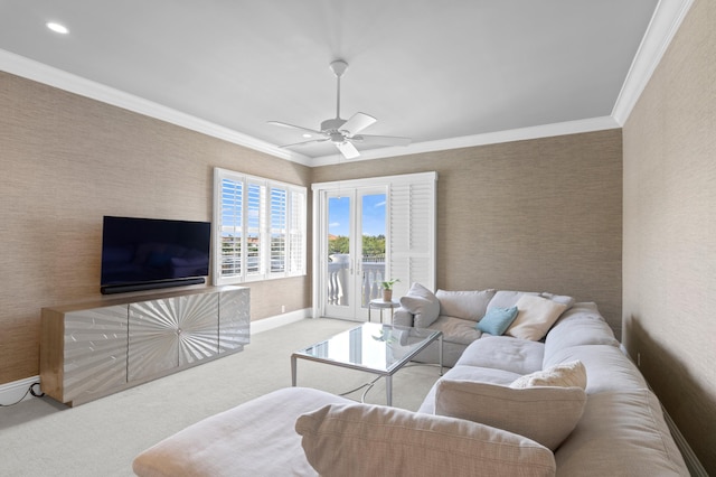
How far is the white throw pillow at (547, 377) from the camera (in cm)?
138.0
